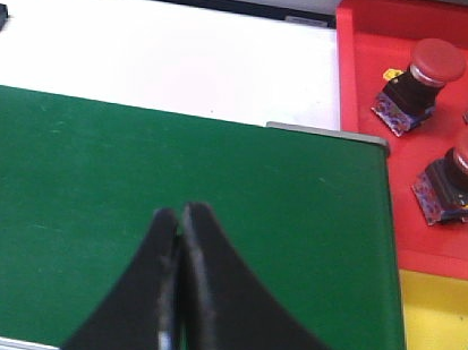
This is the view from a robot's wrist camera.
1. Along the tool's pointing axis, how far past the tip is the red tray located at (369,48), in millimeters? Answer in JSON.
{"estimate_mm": 386}
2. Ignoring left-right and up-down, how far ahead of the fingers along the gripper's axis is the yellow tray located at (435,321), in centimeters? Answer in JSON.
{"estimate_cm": 19}
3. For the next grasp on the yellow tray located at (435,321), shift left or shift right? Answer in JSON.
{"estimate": "right"}
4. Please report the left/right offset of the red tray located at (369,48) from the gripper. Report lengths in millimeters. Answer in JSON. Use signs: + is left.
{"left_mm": -166}
